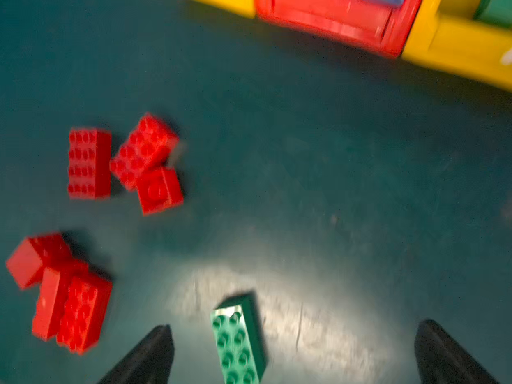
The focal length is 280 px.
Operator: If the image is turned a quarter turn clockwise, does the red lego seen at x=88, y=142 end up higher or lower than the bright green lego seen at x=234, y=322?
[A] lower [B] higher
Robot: B
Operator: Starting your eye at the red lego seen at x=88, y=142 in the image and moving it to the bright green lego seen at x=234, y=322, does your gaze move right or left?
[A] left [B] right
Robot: B
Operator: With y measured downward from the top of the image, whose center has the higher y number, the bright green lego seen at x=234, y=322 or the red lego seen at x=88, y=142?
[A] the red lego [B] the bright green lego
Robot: B
